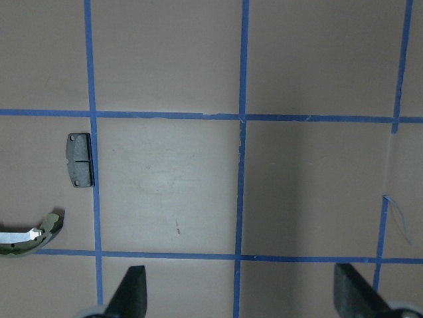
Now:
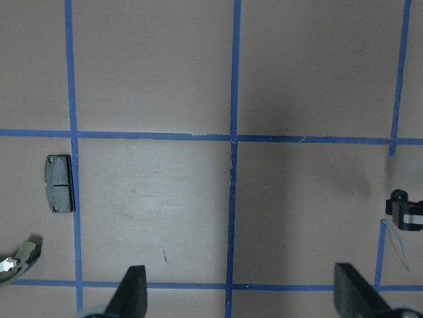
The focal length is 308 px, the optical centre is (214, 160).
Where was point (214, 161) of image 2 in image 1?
[223, 139]
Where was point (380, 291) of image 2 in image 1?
[382, 264]
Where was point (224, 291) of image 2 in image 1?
[233, 261]
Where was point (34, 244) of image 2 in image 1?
[57, 216]
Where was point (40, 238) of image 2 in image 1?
[63, 210]
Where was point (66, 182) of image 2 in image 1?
[86, 158]
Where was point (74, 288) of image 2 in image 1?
[94, 257]
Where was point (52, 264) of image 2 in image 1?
[73, 235]
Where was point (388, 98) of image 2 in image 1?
[391, 77]
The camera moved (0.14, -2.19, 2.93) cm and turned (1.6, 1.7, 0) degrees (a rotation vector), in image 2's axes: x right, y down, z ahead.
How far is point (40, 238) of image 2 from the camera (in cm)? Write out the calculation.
Match in image 1: (63, 210)
Lens distortion: small
With the camera's turn undone = (63, 210) rotated by (-1.6, -1.7, 0) degrees = (51, 220)
Shift in y = 220 − 238 = -18 px
Pixels from centre = 220 − 160 = 60 px
Depth = (focal length × move down − pixels from centre × move ahead) ÷ shift = (308 × (-2.19) − 60 × 2.93) ÷ (-18) = (-674.52 − 175.8) ÷ (-18) = -850.32 ÷ (-18) = 47.2 cm
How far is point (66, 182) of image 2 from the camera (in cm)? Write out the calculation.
Match in image 1: (86, 158)
Lens distortion: small
With the camera's turn undone = (86, 158) rotated by (-1.6, -1.7, 0) degrees = (75, 167)
Shift in y = 167 − 182 = -15 px
Pixels from centre = 167 − 160 = 7 px
Depth = (focal length × move down − pixels from centre × move ahead) ÷ shift = (308 × (-2.19) − 7 × 2.93) ÷ (-15) = (-674.52 − 20.51) ÷ (-15) = -695.03 ÷ (-15) = 46.3 cm
